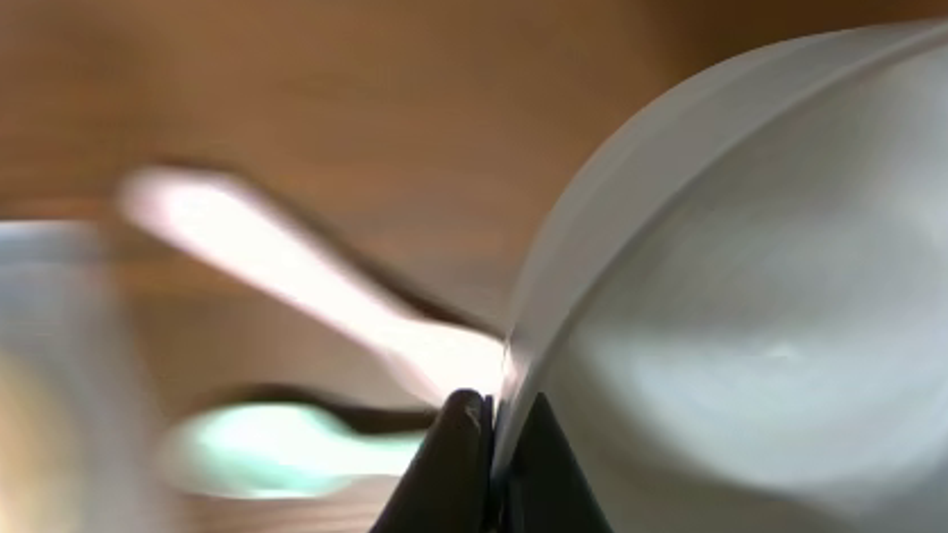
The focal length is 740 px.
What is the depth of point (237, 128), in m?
0.271
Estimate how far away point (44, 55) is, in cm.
28.5
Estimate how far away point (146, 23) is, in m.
0.277
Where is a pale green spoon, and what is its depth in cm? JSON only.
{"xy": [261, 447], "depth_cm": 26.6}
